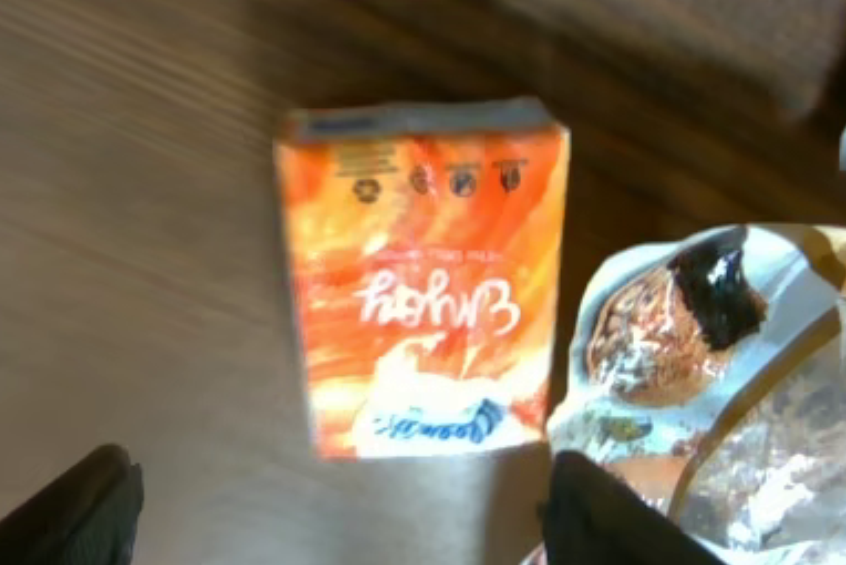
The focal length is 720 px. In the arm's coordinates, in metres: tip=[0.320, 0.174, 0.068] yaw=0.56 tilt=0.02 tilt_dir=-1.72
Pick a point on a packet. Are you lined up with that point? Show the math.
Packet: pixel (419, 182)
Going straight down, the gripper lands at: (341, 298)
Offset right in the picture ≈ 0.014 m
Offset up in the picture ≈ 0.024 m
Picture right, in the arm's axes = (cos(yaw), sin(yaw)) = (cos(0.56), sin(0.56)) = (0.847, 0.531)
Picture up, in the arm's axes = (-sin(yaw), cos(yaw)) = (-0.531, 0.847)
Move = offset right × picture right + offset up × picture up = 0.014 × (0.847, 0.531) + 0.024 × (-0.531, 0.847) = (-0.001, 0.028) m
Target = tip + move = (0.320, 0.174) + (-0.001, 0.028) = (0.319, 0.202) m
Length of the move = √((-0.001)² + 0.028²) = 0.028 m
Lined up (within 0.02 m)? 0.028 ≥ 0.02, so no
